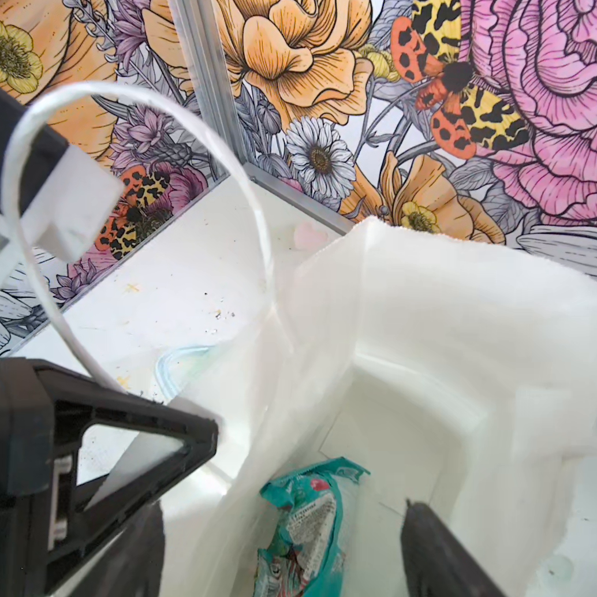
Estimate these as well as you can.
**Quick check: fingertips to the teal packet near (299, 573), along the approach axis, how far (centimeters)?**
That'd be 11.8 cm.

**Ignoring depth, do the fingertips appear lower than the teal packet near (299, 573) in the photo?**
No.

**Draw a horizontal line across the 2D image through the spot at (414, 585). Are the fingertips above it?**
Yes.

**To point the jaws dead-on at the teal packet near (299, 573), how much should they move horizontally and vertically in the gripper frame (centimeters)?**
Move the gripper 1.5 cm to the right and 22.0 cm down.

